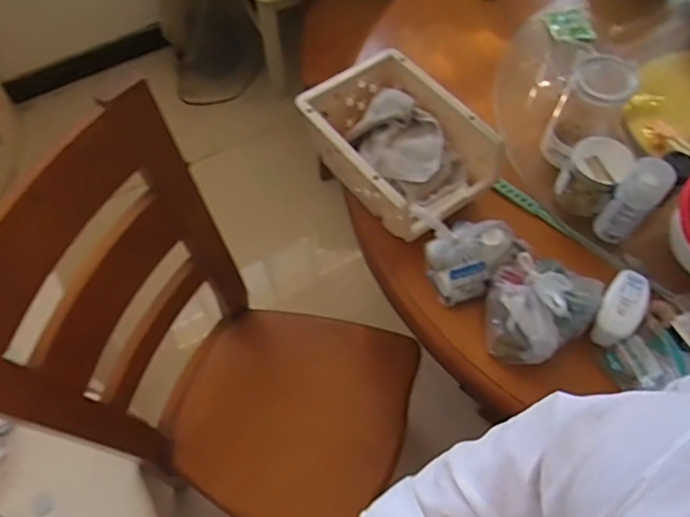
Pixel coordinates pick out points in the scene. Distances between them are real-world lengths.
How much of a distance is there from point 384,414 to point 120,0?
1.623m

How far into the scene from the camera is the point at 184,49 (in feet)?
6.853

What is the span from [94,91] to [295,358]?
1.556 meters

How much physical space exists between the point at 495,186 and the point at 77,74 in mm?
1757

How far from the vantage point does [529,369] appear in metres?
0.767

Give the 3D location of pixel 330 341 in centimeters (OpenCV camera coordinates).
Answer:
(-3.0, 16.7, 111.8)

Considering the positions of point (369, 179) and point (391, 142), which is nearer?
point (369, 179)

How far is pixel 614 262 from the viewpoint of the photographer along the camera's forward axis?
2.792 ft

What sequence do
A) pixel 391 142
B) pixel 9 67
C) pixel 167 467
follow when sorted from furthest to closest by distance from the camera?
pixel 9 67
pixel 167 467
pixel 391 142

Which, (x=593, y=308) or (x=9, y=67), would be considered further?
(x=9, y=67)

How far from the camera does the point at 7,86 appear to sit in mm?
1947

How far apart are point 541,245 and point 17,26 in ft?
5.831

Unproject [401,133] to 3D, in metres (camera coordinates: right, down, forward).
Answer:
(0.090, -0.199, 0.889)

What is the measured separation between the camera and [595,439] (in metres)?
0.359

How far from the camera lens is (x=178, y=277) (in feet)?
3.257

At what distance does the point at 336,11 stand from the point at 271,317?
91.7 centimetres

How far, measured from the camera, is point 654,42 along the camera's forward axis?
1.047m

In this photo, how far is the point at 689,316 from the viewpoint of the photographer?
76.1 cm

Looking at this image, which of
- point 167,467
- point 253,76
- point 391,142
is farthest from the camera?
point 253,76

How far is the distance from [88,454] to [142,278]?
1.169 feet

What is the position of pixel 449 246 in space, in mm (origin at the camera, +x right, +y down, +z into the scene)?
(148, -18, 791)

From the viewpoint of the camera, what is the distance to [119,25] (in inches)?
74.17

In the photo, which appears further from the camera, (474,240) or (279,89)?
(279,89)
